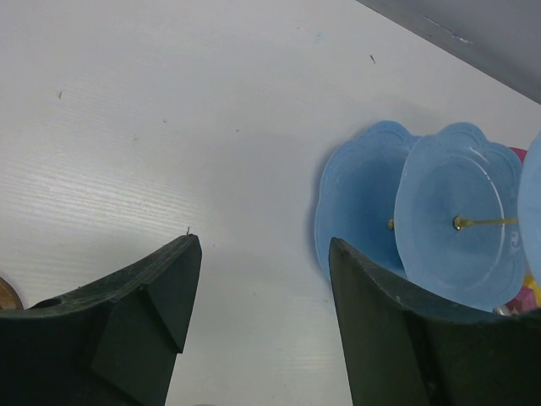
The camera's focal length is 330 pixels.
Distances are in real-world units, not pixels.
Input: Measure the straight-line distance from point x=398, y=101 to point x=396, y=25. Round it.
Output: 0.11 m
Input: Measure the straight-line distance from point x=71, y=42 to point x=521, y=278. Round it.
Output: 0.51 m
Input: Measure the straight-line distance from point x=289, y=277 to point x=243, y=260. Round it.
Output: 0.06 m
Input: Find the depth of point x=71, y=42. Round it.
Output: 0.29 m
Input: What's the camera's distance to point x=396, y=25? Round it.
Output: 0.47 m
